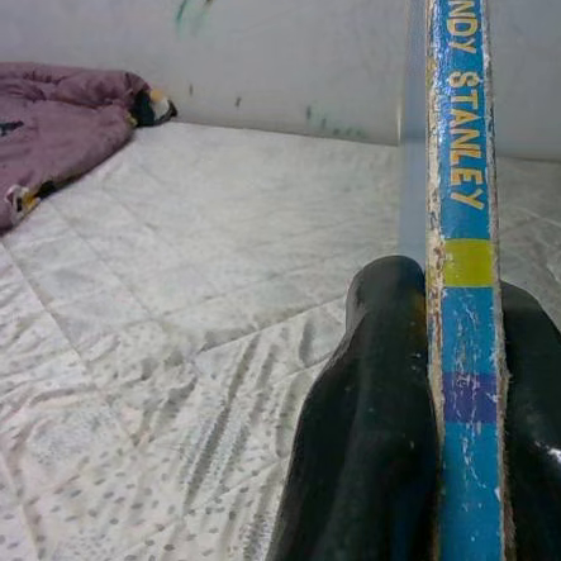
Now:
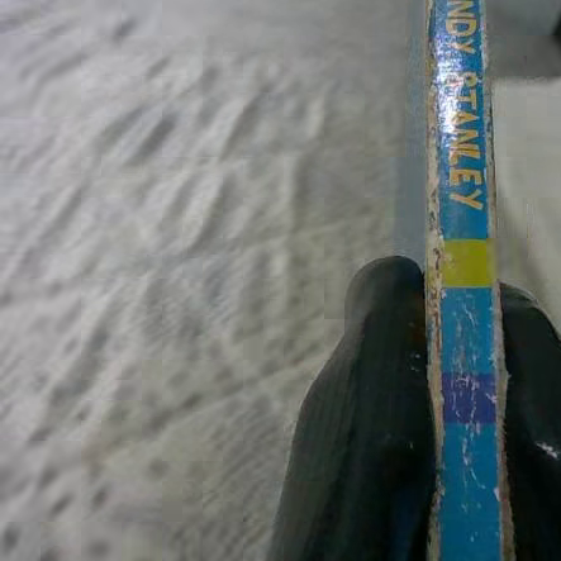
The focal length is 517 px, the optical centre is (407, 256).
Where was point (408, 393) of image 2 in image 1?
on the gripper
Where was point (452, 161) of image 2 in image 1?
moved
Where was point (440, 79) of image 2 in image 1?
moved
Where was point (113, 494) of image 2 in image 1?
out of view
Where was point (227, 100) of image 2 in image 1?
hidden
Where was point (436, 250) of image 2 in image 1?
moved
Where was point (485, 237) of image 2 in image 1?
moved
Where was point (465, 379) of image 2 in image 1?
moved
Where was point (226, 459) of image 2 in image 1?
out of view
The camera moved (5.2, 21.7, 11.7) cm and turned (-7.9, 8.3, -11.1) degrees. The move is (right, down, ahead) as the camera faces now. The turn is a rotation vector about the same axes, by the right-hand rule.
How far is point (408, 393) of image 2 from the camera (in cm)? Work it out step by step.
Match in image 1: it moves with the camera, so can't triangulate
Depth by eye ≈ 6.0 cm
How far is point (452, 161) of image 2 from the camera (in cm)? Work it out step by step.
Match in image 1: it moved, so can't triangulate
Depth by eye ≈ 7.1 cm
